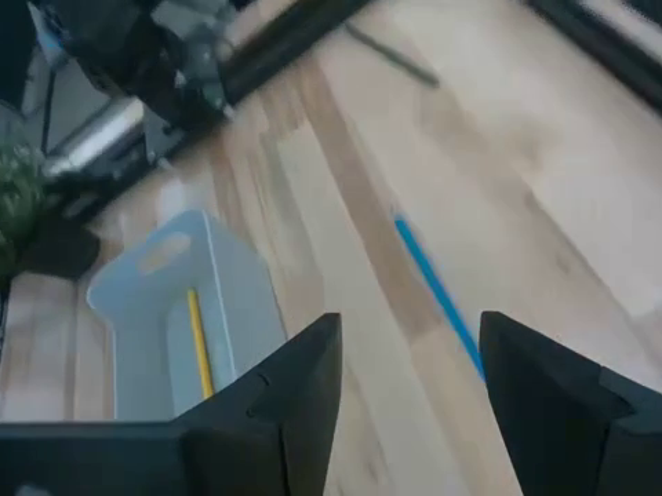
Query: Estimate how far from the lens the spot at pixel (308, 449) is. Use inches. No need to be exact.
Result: 3 in
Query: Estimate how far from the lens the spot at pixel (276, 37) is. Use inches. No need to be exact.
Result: 22 in
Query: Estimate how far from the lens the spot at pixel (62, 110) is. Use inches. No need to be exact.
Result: 125 in
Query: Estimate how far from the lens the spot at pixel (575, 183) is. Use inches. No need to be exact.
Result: 12 in
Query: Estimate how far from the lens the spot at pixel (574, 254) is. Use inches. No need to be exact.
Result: 11 in
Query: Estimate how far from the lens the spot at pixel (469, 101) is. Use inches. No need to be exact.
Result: 15 in
